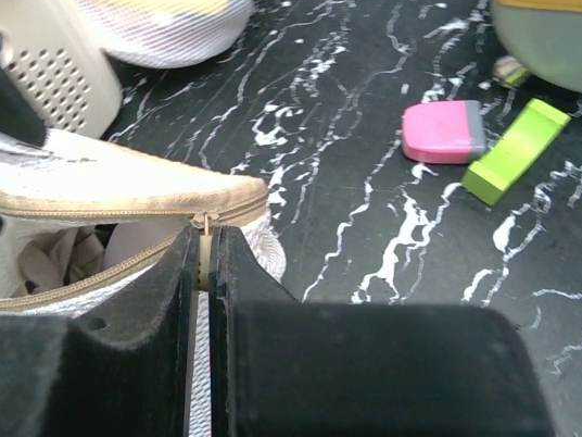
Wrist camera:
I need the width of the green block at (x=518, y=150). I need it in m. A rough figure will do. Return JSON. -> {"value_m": 0.03}
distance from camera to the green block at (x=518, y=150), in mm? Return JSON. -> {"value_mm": 324}
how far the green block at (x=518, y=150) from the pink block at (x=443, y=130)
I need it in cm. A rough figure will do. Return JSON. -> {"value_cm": 5}
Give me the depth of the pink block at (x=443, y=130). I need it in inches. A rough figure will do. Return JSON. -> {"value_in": 13}
